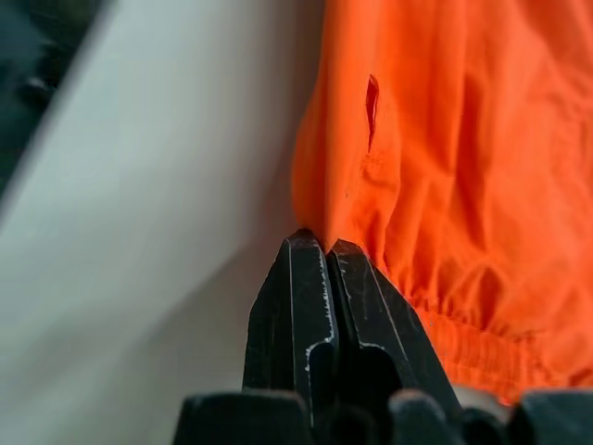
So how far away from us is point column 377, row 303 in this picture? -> Close to 6.5cm.
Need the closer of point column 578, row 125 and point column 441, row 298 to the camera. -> Point column 441, row 298 is closer to the camera.
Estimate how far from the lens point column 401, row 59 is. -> Somewhere near 12.3cm.
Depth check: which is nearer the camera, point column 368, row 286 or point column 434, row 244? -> Point column 368, row 286 is closer.
